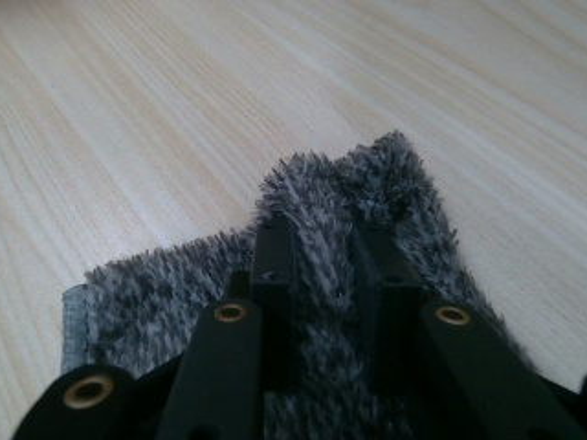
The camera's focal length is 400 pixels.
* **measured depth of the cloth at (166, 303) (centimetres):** 9.4
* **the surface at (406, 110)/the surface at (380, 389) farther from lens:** surface at (406, 110)
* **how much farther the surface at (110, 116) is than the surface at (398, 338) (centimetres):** 7.3
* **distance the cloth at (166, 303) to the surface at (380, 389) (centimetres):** 5.2
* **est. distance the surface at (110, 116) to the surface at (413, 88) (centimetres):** 11.1
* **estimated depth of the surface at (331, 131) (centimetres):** 13.6
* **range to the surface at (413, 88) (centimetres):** 13.9
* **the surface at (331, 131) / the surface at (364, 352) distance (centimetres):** 8.0
